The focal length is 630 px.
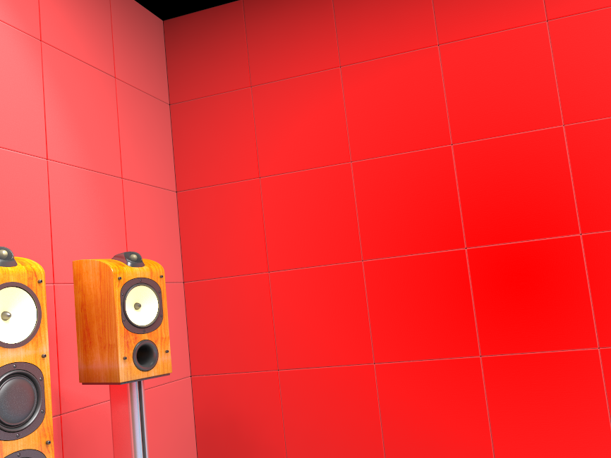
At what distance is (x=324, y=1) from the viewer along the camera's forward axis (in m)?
3.25

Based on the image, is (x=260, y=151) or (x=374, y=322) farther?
(x=260, y=151)

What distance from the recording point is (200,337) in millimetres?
3333

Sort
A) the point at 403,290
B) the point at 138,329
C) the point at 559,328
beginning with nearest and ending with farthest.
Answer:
1. the point at 138,329
2. the point at 559,328
3. the point at 403,290

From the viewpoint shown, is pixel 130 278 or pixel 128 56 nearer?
pixel 130 278

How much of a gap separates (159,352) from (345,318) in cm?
123

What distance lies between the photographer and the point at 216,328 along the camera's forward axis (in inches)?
130

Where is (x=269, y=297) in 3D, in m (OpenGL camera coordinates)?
(-0.19, -0.35, -3.22)

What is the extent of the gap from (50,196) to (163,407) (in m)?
1.19

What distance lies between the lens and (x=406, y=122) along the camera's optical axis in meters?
3.06

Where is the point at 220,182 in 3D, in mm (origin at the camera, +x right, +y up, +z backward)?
(-457, 249, -3364)

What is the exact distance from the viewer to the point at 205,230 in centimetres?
337

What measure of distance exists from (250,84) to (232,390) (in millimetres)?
1619

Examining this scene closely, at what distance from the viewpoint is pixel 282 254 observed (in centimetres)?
322

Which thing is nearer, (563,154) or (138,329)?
(138,329)

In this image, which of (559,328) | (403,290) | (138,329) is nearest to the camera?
(138,329)

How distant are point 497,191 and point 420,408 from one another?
42.3 inches

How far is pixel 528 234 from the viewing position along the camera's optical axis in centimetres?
284

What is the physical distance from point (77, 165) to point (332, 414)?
65.6 inches

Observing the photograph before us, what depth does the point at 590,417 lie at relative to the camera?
2.70m

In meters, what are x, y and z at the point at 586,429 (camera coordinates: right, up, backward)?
(1.21, -0.87, -2.70)

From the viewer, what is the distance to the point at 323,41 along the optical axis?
3.23 m

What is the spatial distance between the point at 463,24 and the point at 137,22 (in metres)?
1.68
